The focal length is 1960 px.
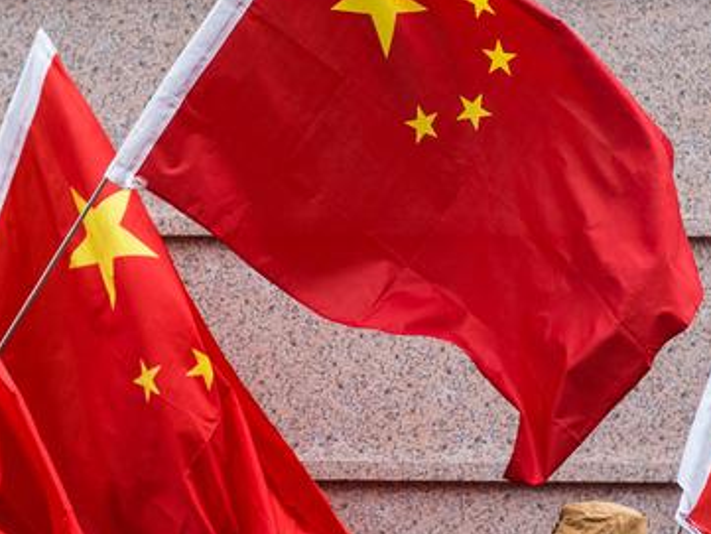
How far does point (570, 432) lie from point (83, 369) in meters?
1.77

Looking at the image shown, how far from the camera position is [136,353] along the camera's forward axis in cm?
615

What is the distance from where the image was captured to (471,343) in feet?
17.6

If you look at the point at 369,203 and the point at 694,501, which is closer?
the point at 694,501

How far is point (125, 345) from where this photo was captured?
6.17 m

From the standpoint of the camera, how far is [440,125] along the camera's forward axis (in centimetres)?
543

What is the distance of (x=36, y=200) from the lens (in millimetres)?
6204

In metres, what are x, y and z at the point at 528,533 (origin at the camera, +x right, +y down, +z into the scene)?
(0.59, 0.91, 6.71)

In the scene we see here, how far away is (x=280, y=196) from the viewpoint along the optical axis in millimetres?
5411

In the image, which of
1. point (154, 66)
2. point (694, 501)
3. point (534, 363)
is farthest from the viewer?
point (154, 66)

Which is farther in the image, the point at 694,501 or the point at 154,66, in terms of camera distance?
the point at 154,66

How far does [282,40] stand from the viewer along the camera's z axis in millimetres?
5376

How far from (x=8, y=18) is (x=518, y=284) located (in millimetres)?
2493

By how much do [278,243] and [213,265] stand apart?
1487mm

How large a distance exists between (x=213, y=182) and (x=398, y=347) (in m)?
1.63

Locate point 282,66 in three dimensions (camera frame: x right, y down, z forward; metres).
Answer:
(-0.20, -0.55, 5.39)

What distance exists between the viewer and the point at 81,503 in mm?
6250

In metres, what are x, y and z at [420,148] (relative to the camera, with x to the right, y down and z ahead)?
(0.18, -0.33, 5.43)

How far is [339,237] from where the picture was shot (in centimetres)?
544

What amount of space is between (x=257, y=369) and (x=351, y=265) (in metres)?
1.46

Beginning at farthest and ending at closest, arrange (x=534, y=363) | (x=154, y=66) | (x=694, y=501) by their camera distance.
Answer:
(x=154, y=66), (x=534, y=363), (x=694, y=501)

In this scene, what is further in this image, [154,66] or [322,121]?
[154,66]

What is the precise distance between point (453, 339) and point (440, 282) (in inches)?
6.4
